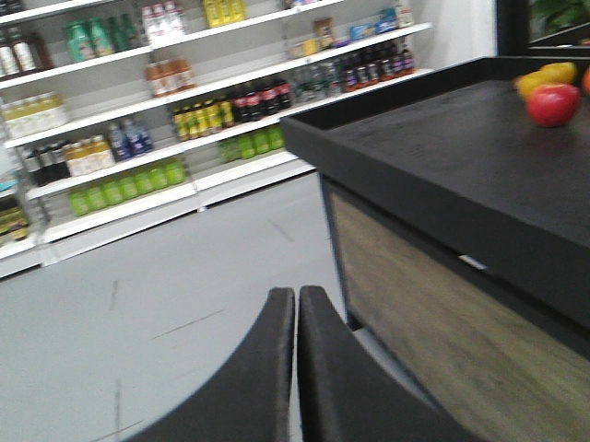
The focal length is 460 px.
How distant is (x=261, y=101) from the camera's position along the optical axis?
9.718ft

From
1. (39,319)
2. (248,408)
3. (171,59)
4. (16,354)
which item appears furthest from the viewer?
(171,59)

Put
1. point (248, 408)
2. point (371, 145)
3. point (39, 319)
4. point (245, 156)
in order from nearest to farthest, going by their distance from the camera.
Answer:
point (248, 408) → point (371, 145) → point (39, 319) → point (245, 156)

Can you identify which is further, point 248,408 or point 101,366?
point 101,366

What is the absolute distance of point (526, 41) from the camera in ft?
4.607

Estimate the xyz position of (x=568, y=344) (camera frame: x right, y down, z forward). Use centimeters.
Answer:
(36.0, 18.1, 60.1)

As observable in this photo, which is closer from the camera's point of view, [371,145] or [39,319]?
[371,145]

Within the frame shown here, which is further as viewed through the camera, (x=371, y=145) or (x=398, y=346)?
(x=398, y=346)

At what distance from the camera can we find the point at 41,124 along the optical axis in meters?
2.540

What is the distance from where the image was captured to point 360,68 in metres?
3.043

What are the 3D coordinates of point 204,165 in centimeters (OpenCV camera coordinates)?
(-62.1, -28.9, 319.7)

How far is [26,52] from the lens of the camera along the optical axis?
2468 millimetres

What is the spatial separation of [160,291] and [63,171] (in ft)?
3.775

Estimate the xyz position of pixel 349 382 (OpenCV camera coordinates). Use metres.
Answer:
(0.009, 0.029, 0.074)

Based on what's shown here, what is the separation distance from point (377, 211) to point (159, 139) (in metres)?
2.347

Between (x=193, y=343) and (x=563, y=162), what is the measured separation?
135.4 cm

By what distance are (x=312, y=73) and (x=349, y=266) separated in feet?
6.819

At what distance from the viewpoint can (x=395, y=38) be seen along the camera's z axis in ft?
10.493

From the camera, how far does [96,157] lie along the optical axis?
266.2 centimetres

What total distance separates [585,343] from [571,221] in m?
0.155

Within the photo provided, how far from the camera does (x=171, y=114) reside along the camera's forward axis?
298.1 cm

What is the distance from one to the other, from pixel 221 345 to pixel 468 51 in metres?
2.442

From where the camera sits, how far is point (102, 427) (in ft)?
4.606
